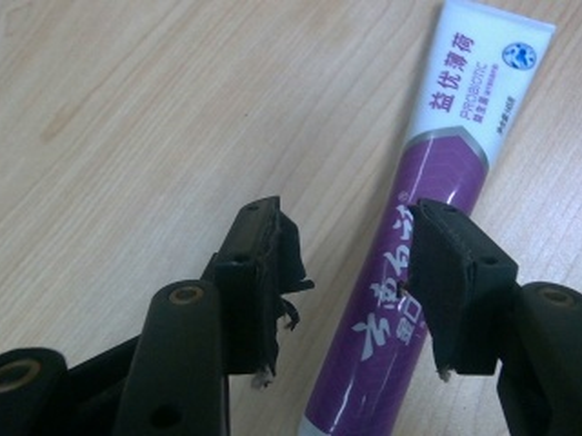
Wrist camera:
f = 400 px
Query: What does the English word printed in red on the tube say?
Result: It's purple, not red, and says PROBIOTIC.
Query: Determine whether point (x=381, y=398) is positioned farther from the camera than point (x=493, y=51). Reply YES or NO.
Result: NO
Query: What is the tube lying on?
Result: A light wood-grain surface.
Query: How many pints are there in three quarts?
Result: Six pints.
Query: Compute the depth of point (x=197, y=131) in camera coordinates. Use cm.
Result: 17.8 centimetres
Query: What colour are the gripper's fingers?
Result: The gripper's fingers are black.
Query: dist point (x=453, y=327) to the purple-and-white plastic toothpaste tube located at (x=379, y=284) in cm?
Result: 5.5 centimetres
